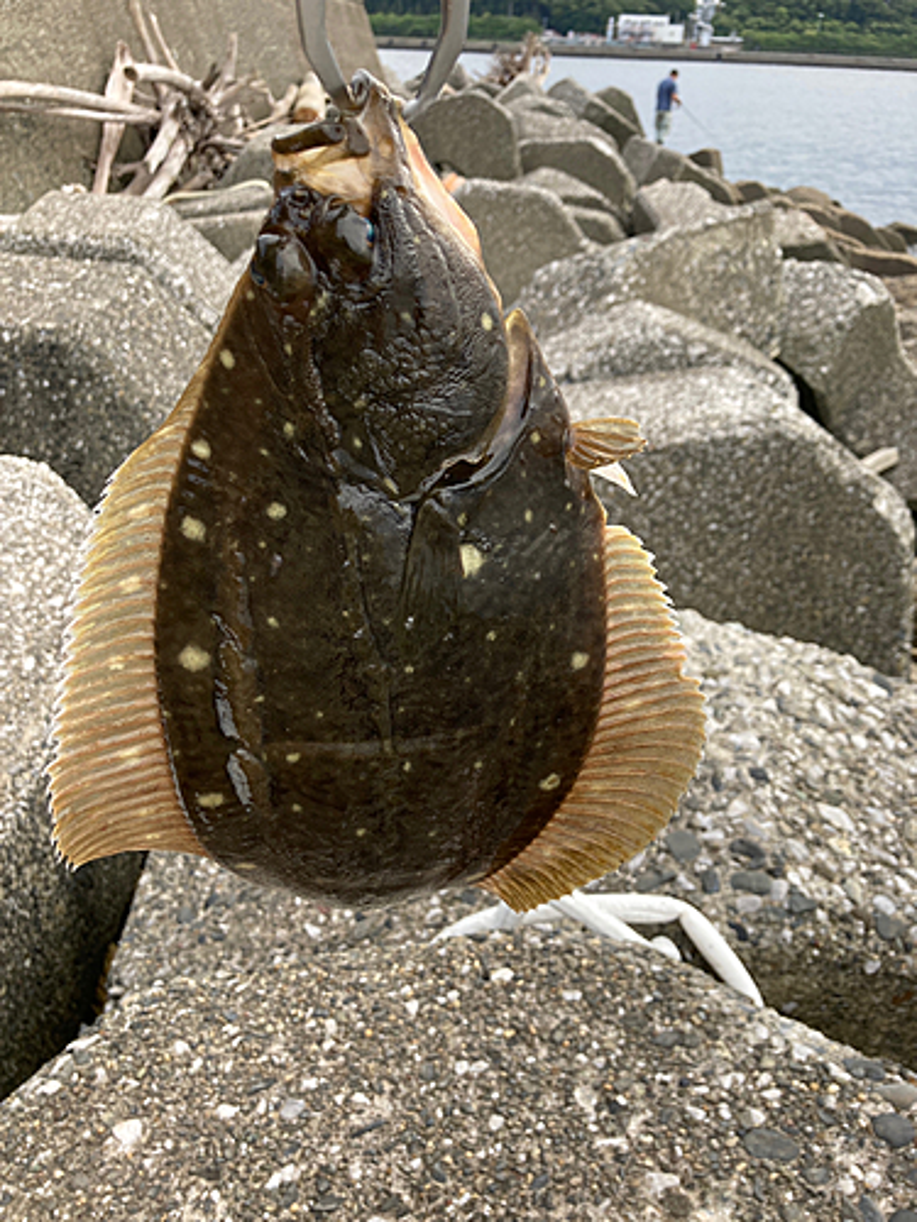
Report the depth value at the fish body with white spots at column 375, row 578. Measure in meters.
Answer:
about 0.517 m
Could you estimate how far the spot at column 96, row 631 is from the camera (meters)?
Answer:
about 0.521 m
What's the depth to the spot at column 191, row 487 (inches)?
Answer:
about 20.0 in
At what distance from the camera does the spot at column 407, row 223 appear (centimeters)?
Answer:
about 47.9 cm
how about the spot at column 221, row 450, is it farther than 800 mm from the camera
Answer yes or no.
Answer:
no
